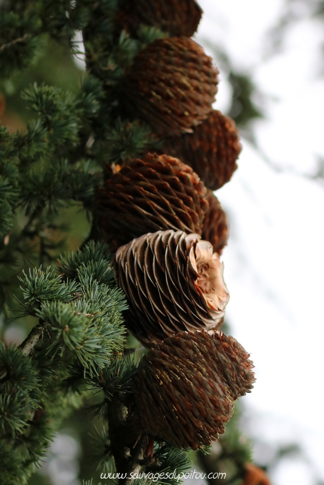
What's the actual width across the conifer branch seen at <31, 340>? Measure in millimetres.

7mm

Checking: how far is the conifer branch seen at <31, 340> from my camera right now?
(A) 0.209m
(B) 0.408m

(B) 0.408m

